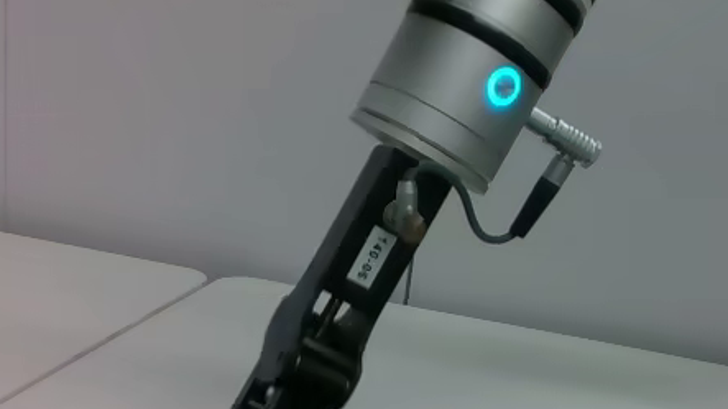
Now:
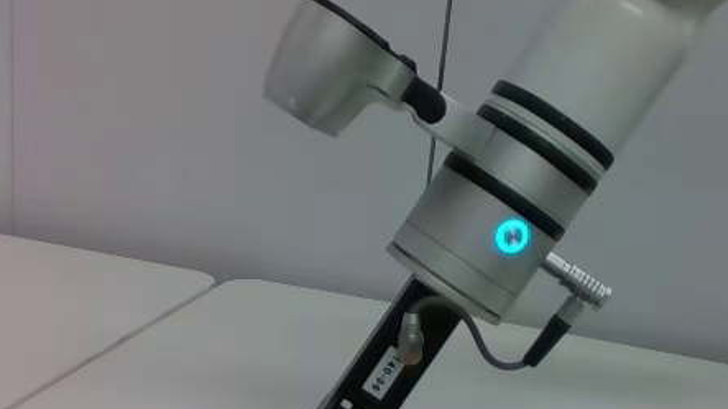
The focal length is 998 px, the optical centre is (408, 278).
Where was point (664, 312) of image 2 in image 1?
[655, 313]
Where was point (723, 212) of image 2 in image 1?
[714, 213]
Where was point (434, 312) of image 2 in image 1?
moved
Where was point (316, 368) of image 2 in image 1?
hidden
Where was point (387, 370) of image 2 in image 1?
moved
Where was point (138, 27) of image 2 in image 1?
[131, 24]
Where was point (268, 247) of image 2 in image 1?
[260, 245]
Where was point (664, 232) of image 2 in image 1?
[655, 232]
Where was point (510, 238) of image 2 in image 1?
moved
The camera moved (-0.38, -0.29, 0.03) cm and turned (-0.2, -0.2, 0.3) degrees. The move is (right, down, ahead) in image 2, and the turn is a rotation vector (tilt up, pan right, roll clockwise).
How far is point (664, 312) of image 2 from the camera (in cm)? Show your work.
Match in image 1: (655, 313)
Lens distortion: small
With the camera's turn undone = (655, 313) rotated by (0.2, 0.2, -0.3) degrees = (659, 308)
Parallax in x = 659 − 664 = -5 px, too small to triangulate
Depth by eye ≈ 81.4 cm
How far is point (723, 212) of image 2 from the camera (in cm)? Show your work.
Match in image 1: (714, 213)
Lens distortion: small
With the camera's turn undone = (714, 213) rotated by (0.2, 0.2, -0.3) degrees = (718, 208)
Parallax in x = 718 − 723 = -5 px, too small to triangulate
Depth by eye ≈ 78.5 cm
